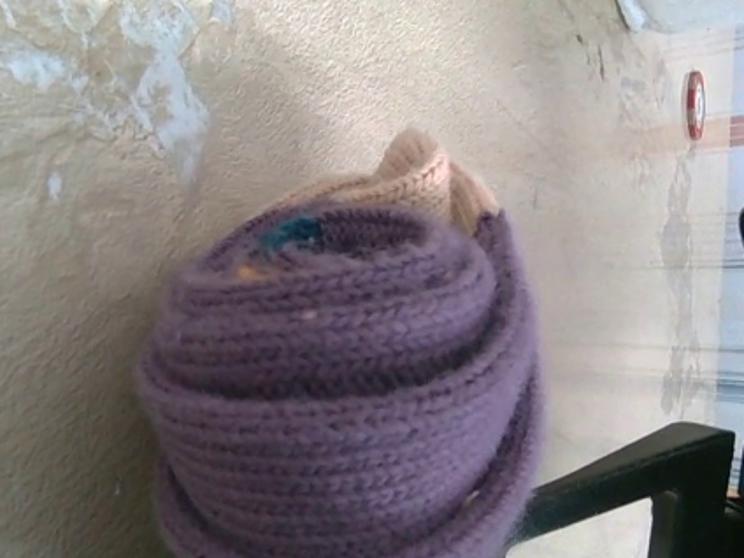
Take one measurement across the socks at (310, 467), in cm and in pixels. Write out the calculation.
Actual size ≈ 4.0 cm
Endpoints: (159, 492), (541, 429)
Size in the image = √((541 − 159)² + (492 − 429)²) = 387 px
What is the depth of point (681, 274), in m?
0.406
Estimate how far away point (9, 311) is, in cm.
7.8
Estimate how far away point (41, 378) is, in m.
0.081
